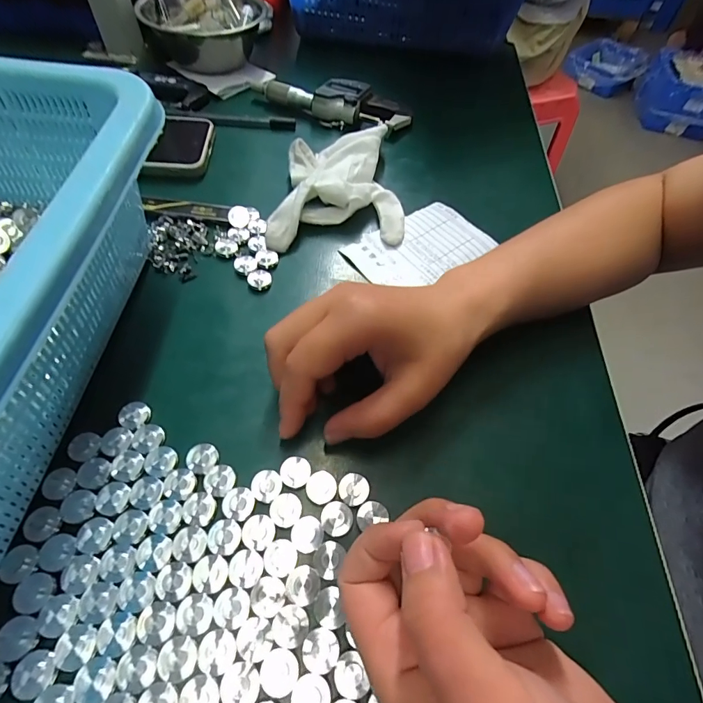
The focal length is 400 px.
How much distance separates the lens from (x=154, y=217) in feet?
0.978

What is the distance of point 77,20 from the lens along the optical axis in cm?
42.7

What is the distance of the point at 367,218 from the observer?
1.040ft

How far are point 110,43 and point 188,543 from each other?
52.1cm

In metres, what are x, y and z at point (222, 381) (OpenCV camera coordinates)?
(-0.076, 0.018, 0.234)

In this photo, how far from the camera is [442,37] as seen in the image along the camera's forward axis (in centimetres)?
47.0

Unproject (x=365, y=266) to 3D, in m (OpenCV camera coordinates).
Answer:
(0.010, -0.062, 0.290)

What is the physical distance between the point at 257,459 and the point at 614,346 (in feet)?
2.070

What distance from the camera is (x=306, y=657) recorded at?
16.3 cm

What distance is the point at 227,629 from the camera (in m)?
0.166

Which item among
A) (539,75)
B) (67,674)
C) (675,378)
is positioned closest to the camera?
(67,674)

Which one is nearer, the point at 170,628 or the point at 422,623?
the point at 422,623

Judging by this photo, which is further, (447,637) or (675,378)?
(675,378)

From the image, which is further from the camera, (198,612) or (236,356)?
(236,356)

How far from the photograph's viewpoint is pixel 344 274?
0.283 m

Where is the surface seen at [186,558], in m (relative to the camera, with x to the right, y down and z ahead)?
(-0.074, 0.093, 0.179)

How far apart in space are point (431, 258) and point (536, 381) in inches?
4.58

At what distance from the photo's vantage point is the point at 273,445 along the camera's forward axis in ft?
0.696

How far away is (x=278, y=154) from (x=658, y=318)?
0.582m

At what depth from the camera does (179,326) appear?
0.831 feet

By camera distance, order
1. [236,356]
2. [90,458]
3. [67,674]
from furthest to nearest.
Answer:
[236,356] > [90,458] > [67,674]

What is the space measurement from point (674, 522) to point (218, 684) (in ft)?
0.896

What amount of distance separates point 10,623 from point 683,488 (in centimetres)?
37.1
